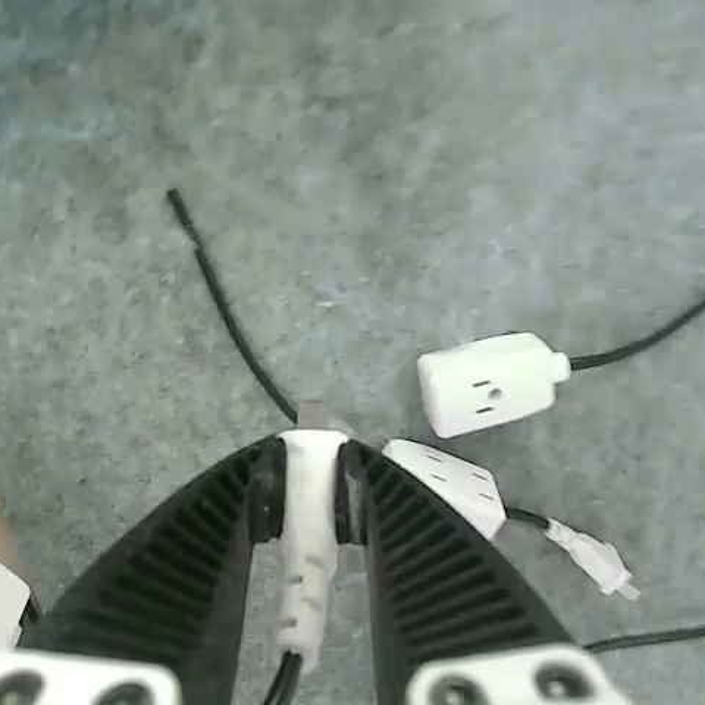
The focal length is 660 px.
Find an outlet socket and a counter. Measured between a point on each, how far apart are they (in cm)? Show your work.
Outlet socket: pixel (492, 387), depth ~ 25.9 cm
Counter: pixel (611, 176), depth ~ 26.0 cm
Gap in the image plane ~ 9.4 cm
Depth gap = 26.0 - 25.9 = 0.1 cm
Straight-line distance = sqrt(gap in the image plane**2 + depth gap**2) = sqrt(9.4**2 + 0.1**2) = 9.4 cm
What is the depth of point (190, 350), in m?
0.245
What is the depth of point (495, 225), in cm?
25.6
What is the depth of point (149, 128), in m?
0.219
